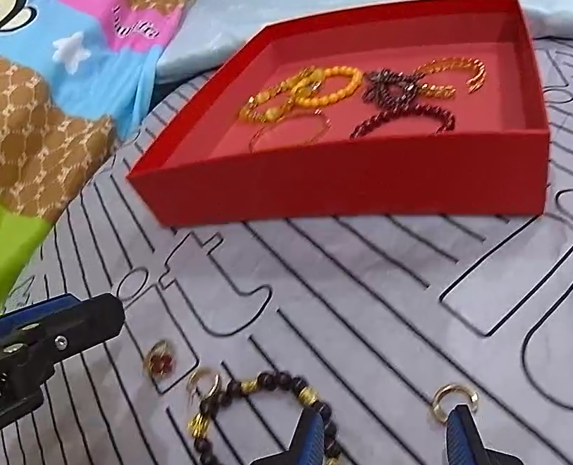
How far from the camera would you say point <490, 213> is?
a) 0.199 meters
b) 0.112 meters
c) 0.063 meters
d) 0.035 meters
a)
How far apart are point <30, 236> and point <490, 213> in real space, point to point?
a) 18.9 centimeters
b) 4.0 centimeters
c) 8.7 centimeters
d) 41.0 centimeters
d)
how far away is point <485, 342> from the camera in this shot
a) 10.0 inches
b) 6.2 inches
b)
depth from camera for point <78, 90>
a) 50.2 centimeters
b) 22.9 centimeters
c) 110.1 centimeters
a)
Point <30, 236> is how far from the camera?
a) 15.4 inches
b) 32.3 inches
a)
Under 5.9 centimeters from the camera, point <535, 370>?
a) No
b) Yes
a)
